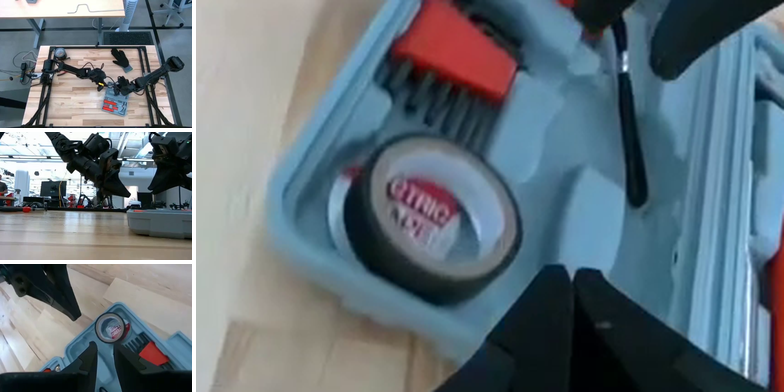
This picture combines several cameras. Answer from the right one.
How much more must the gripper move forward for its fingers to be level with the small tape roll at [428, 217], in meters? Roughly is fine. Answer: About 0.05 m, forward only.
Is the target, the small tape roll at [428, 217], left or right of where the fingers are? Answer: I'm going with left.
